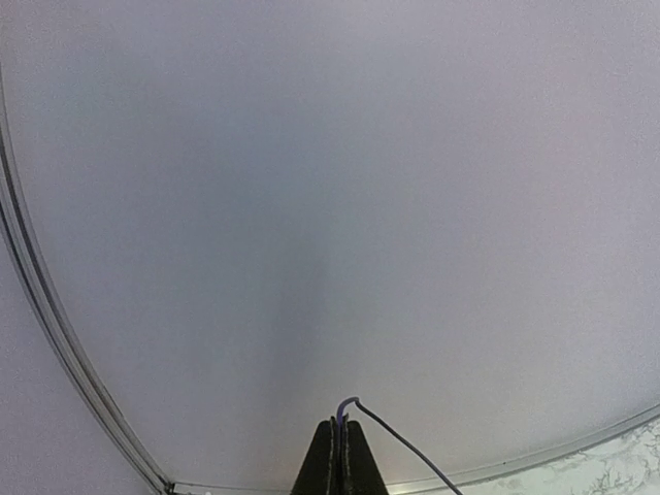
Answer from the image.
Determine whether the spot at pixel [328, 322] is positioned at a distance of less than 80 cm from the camera. Answer: Yes
Determine whether the spot at pixel [80, 83] is positioned at a distance of less than 10 cm from the camera. Answer: No
Determine whether the spot at pixel [138, 111] is positioned at a distance of less than 10 cm from the camera. Answer: No
Determine whether the spot at pixel [275, 119] is positioned at a distance of less than 11 cm from the camera. Answer: No
Determine whether the spot at pixel [559, 221] is positioned at a distance of less than 63 cm from the camera. Answer: Yes
Determine whether the spot at pixel [584, 368] is positioned at a distance of less than 70 cm from the camera. Answer: Yes
